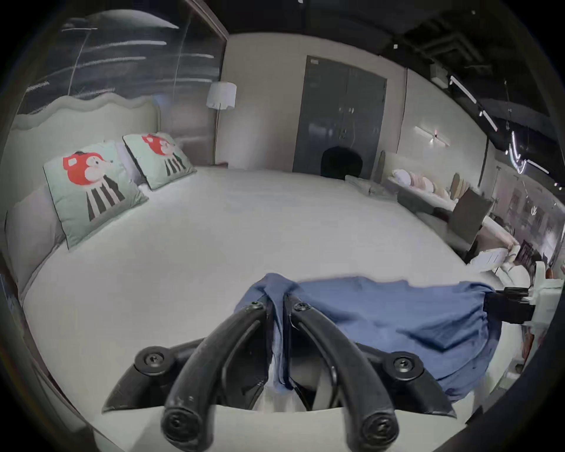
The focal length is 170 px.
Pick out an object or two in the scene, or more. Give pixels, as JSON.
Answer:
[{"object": "T-shirt", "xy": [397, 318]}]

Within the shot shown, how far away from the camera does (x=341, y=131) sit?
7.927 ft

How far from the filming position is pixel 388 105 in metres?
2.078

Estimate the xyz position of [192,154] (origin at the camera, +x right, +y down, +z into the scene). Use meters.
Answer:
(-1.187, -0.940, 1.853)

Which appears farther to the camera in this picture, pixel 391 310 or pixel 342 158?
pixel 342 158

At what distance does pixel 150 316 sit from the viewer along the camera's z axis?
7.90 inches

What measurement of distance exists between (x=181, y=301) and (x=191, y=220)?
301 mm

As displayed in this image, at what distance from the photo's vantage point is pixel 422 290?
29.8 cm

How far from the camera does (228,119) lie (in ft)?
7.581

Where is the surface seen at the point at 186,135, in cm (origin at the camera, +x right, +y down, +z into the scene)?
(-117.8, -109.5, 162.1)

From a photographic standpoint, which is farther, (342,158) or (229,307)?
(342,158)

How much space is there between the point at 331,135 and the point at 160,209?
8.988 ft

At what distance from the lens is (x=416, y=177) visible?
2189 mm

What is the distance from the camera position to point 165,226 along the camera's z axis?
43.5 centimetres

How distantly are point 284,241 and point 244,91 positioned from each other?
9.310 feet

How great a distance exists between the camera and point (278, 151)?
2617 mm

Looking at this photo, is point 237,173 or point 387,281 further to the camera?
point 237,173

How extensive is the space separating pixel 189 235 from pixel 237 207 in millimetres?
221
